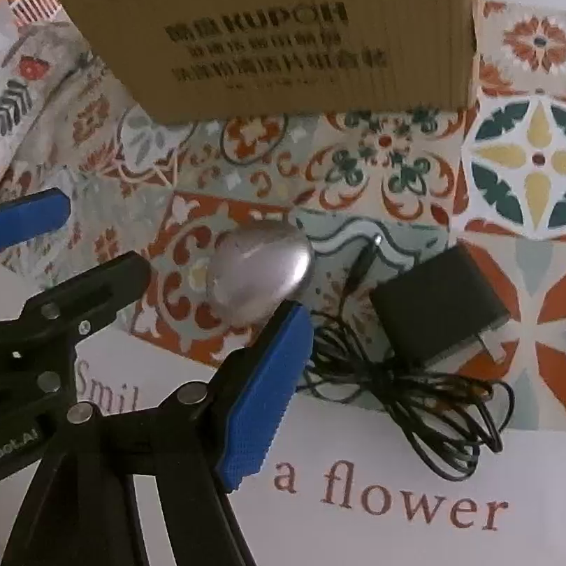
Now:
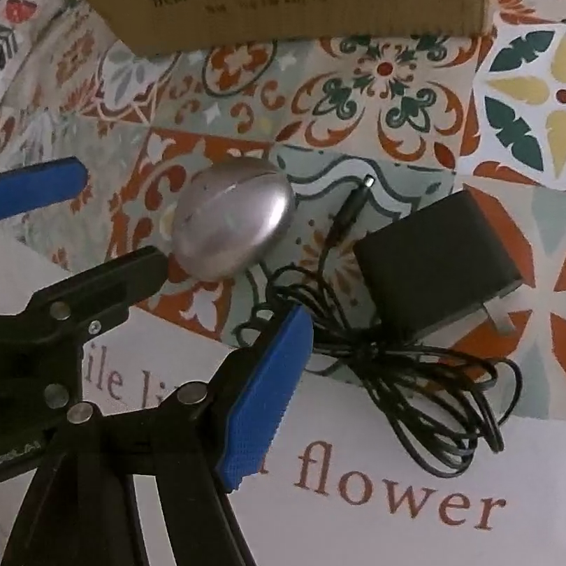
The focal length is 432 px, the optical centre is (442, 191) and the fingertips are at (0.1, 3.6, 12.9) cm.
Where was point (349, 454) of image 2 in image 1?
[370, 470]
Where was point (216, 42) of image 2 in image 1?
[232, 114]
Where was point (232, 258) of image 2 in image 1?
[260, 306]
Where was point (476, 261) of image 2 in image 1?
[471, 300]
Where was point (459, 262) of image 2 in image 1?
[456, 301]
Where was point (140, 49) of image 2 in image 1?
[159, 117]
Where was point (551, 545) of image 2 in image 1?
[550, 543]
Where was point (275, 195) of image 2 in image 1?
[297, 252]
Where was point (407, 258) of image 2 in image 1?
[412, 299]
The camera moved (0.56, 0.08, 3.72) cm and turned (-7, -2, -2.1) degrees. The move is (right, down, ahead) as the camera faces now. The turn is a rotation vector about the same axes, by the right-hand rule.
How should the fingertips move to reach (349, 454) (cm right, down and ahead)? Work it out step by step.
Match in image 1: (370, 470)
Lens distortion: too large to triangulate
Depth: about 15.4 cm
Right of the camera: about -3.9 cm
Down from the camera: about 11.1 cm
From the fingertips = (right, down, depth) - fingertips = (-3.9, 11.1, 15.4) - (0.1, 3.6, 12.9) = (-4.0, 7.5, 2.5) cm
Would the fingertips close on that exact spot? no
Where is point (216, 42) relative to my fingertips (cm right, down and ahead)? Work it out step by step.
Match in image 1: (232, 114)
Lens distortion: too large to triangulate
Depth: about 22.1 cm
Right of the camera: about -13.5 cm
Down from the camera: about -8.8 cm
From the fingertips = (right, down, depth) - fingertips = (-13.5, -8.8, 22.1) - (0.1, 3.6, 12.9) = (-13.6, -12.4, 9.2) cm
Would the fingertips close on that exact spot? no
